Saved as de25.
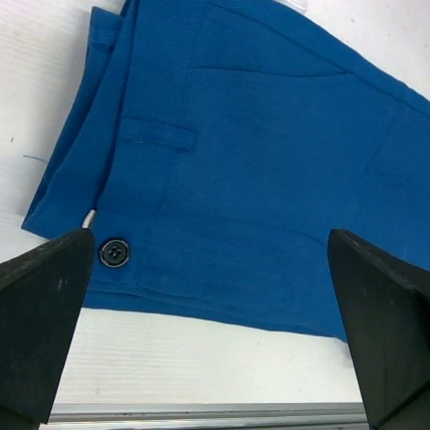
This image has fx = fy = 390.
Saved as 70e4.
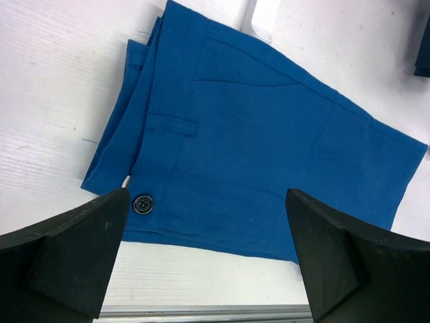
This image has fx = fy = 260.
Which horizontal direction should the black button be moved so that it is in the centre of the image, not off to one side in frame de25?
right
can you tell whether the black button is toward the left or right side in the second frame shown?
left
